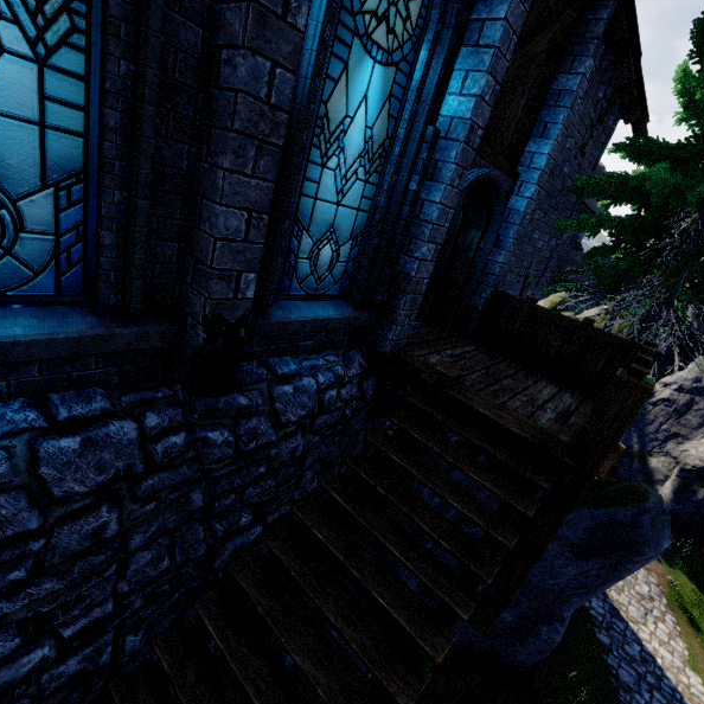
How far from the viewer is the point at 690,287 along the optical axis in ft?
25.5

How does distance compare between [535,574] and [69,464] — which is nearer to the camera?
[69,464]

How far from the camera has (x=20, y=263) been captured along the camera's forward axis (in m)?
2.45

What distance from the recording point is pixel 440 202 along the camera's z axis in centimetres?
484

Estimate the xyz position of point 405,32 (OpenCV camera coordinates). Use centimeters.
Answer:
(55, -325, 386)

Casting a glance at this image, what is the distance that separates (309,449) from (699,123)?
48.9ft

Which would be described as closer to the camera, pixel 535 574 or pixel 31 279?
pixel 31 279

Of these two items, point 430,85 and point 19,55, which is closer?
point 19,55

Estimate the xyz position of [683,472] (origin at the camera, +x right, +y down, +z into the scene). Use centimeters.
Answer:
(1658, 603, 1917)

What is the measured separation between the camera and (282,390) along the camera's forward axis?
13.8 ft

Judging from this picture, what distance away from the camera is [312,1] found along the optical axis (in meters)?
2.98

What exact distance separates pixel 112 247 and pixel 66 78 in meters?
0.99

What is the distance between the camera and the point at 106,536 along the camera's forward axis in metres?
3.04

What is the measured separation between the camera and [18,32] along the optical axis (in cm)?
201

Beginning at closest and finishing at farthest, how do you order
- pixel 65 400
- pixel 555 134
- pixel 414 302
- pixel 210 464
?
pixel 65 400 → pixel 210 464 → pixel 414 302 → pixel 555 134

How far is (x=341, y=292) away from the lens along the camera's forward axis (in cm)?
500

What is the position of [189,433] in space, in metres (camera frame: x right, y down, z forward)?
(-1.50, 0.74, 3.46)

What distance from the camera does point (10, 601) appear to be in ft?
8.66

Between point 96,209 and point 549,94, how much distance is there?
7294 millimetres

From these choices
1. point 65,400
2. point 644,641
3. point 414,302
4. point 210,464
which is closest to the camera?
point 65,400

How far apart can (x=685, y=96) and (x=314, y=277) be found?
13.7 meters

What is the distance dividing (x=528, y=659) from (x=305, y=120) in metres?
12.2

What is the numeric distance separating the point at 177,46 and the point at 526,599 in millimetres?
10179
